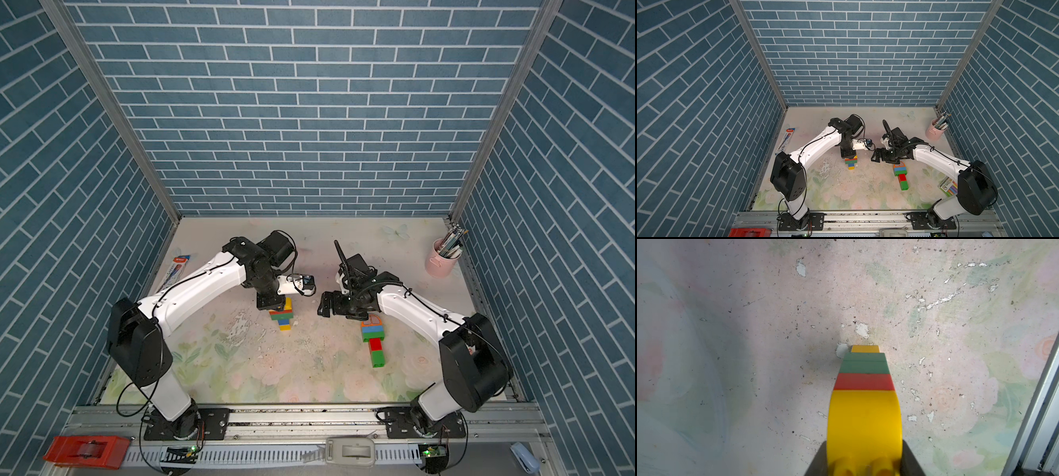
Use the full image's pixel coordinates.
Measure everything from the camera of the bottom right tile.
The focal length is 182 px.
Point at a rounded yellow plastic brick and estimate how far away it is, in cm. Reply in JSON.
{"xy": [864, 427], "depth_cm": 7.6}
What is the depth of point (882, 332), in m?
0.208
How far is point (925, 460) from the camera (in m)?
0.258
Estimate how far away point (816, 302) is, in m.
0.200
